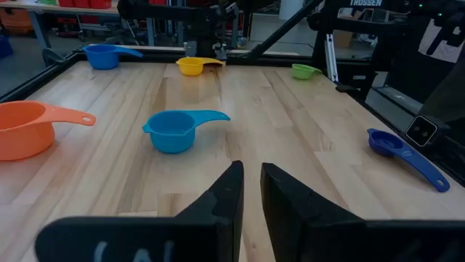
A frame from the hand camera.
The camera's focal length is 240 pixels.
The left-right offset of the orange cup with respect to the end effector is 281 millimeters left.
With respect to the gripper tips, the lateral displacement of the handle at (202,116) is 62 millimeters left.
From the lens, the orange cup is about 297 millimeters away.
The gripper's remaining advance to be level with the handle at (202,116) is 268 millimeters.
